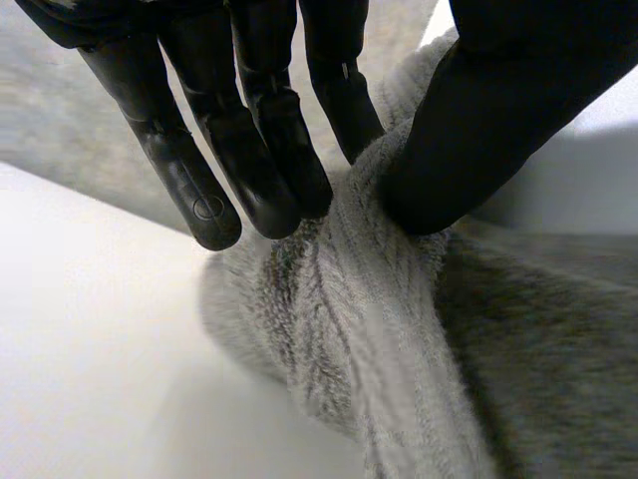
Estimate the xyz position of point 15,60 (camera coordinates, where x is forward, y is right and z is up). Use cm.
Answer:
(39.7, -31.1, 18.6)

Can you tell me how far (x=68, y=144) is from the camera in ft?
1.36

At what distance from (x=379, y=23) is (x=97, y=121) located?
0.33 meters

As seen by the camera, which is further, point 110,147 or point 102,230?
point 110,147

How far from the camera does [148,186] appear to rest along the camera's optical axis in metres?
0.43

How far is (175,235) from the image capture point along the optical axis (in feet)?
1.35

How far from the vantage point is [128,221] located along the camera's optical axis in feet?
1.29

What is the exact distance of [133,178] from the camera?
426 millimetres

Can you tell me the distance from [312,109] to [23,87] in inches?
11.83

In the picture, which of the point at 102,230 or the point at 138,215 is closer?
the point at 102,230

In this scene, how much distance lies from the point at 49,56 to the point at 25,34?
28 mm

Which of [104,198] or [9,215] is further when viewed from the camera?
[104,198]

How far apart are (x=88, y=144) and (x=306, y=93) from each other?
0.24m

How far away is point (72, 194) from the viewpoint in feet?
1.29

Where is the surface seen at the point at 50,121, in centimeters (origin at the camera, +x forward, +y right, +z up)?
(40.8, -28.4, 12.8)

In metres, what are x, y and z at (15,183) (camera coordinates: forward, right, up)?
(0.371, -0.292, 0.057)

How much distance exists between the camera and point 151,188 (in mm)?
429

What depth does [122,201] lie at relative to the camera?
16.84 inches

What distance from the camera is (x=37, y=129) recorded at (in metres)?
0.41

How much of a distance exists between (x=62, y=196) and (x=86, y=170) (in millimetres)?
51
